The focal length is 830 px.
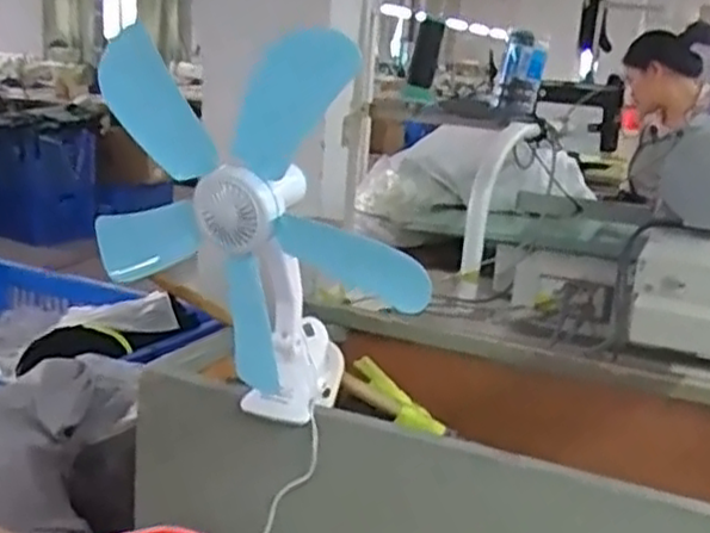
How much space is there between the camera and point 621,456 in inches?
44.28

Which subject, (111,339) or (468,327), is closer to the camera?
(468,327)

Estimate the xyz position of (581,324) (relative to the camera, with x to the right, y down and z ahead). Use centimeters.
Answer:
(34.2, 8.8, 125.4)

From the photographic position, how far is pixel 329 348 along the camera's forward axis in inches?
37.96

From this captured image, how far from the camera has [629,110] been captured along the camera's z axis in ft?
7.619

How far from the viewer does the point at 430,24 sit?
4.051 feet

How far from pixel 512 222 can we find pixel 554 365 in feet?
2.013

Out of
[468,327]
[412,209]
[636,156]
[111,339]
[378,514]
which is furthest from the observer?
[636,156]

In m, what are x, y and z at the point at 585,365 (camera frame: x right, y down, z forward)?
(0.315, 0.136, 1.138)

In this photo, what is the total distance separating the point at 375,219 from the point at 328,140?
949mm

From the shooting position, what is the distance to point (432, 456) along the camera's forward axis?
88.0 cm

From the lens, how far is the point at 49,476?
1.199 m

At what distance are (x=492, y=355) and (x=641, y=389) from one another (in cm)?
20.7

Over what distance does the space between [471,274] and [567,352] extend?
28.8 cm

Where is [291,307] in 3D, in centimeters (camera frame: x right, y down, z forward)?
(-6.8, 4.4, 89.8)

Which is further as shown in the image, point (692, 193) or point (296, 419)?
point (692, 193)

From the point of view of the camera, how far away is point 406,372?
123.7 cm

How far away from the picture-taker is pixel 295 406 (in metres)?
0.903

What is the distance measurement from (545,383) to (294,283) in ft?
1.529

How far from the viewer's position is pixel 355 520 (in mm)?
919

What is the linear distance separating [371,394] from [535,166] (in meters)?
0.766

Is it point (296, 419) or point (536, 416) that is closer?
point (296, 419)

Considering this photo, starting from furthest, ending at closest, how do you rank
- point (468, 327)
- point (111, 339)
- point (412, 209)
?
1. point (412, 209)
2. point (111, 339)
3. point (468, 327)
